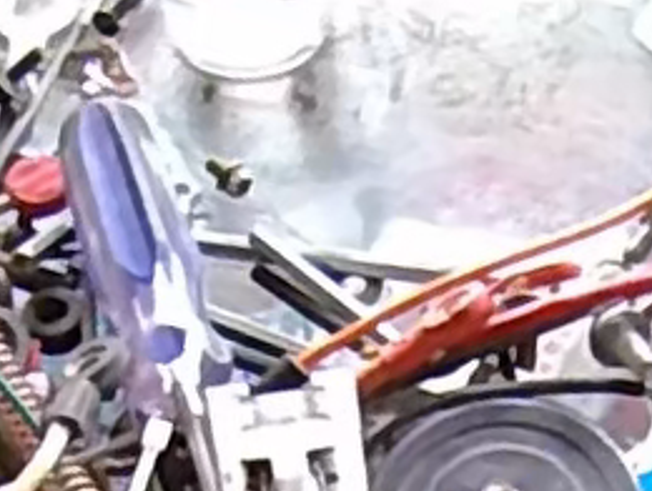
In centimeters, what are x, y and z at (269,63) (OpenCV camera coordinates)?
(-1.7, -5.5, 43.0)

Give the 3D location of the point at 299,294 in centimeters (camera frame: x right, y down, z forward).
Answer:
(-0.7, 1.3, 36.8)

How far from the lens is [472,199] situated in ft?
1.283

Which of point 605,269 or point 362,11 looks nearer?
point 605,269

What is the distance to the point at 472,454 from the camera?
0.306m

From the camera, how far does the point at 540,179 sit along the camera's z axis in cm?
39.3

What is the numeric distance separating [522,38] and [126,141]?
0.132m

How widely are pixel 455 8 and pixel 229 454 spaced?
0.627ft

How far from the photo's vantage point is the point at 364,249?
0.382 metres

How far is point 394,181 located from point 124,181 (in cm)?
8.0

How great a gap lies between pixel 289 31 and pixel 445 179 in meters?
0.076

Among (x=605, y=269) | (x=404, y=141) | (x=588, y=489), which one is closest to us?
(x=588, y=489)

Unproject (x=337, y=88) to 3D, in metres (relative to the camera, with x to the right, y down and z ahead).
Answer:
(0.003, -0.046, 0.424)

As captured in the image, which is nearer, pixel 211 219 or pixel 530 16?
pixel 211 219

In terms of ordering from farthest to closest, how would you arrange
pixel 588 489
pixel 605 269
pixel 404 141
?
pixel 404 141 > pixel 605 269 > pixel 588 489

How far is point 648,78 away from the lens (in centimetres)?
41.7

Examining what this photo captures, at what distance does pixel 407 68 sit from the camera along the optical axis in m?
0.427

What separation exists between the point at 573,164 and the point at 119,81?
13.6cm

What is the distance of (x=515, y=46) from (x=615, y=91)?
0.113ft

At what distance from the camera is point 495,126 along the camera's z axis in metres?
0.409

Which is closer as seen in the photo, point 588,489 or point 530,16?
point 588,489

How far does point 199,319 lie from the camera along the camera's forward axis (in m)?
0.339

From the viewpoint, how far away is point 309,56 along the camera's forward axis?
432 millimetres
